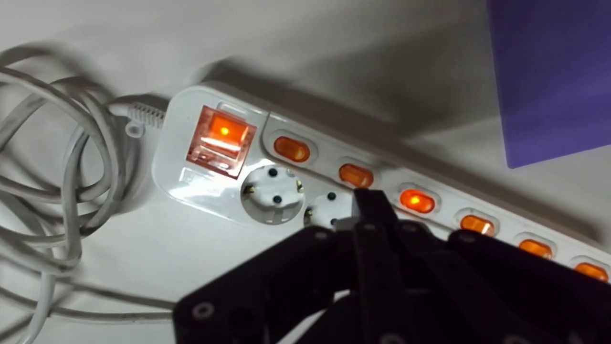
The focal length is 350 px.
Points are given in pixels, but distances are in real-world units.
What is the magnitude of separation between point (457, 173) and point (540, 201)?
0.07 m

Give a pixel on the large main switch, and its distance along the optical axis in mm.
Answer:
[222, 140], 204 mm

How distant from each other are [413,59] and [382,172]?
0.08 meters

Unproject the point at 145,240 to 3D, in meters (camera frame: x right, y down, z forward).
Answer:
(-0.125, 0.051, 0.270)

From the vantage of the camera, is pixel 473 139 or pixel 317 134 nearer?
pixel 317 134

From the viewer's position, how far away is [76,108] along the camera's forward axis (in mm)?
217

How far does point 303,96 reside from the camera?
236mm

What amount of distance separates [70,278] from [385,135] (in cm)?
27.1

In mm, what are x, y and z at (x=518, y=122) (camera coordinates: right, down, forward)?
(145, -35, 240)

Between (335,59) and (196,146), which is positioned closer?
(196,146)

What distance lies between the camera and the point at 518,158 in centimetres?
24.8

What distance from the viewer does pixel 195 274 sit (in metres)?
0.28

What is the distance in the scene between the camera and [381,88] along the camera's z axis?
0.23 m

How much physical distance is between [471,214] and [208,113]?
6.73 inches

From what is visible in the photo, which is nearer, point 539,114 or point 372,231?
point 372,231

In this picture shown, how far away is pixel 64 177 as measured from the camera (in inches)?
9.62

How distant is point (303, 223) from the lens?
0.717 feet

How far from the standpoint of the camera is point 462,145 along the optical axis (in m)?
0.25
